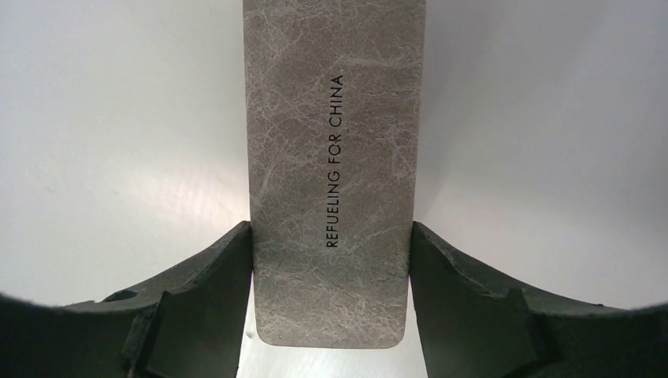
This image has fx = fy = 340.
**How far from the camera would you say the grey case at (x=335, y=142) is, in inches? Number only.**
5.1

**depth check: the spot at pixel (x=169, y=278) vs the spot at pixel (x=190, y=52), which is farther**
spot at pixel (x=190, y=52)

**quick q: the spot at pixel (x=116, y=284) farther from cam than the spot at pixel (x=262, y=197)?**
yes

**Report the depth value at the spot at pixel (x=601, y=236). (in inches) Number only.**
7.4

